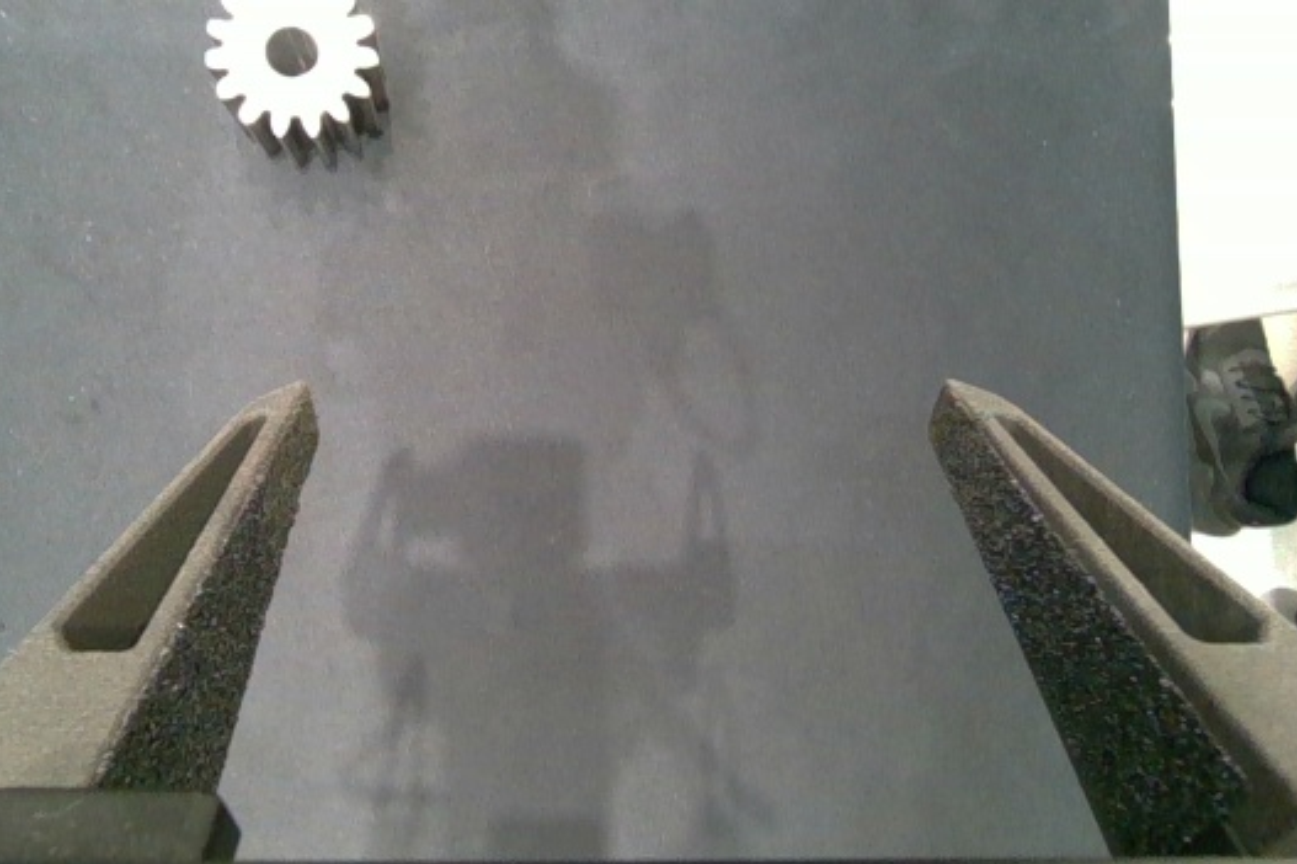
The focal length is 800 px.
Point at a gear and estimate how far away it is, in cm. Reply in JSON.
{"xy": [296, 60], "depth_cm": 24.7}
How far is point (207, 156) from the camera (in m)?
0.262
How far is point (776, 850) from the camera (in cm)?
28.0
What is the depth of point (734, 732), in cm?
27.9
